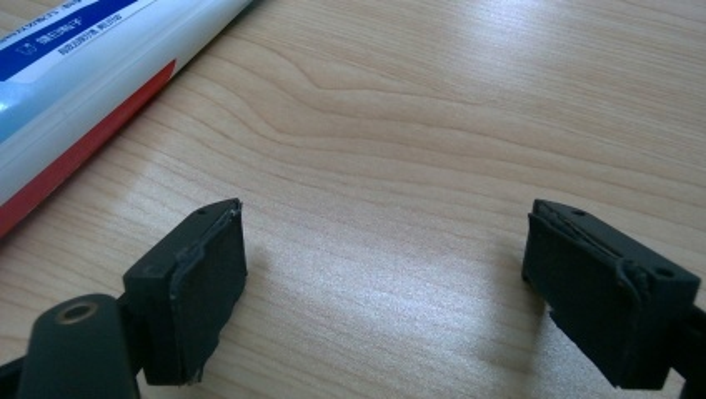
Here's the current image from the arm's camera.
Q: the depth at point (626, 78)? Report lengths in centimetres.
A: 14.0 cm
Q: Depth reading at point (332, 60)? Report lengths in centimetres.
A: 14.5 cm
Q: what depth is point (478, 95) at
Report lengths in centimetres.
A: 13.6 cm
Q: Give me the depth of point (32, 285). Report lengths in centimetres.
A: 10.3 cm
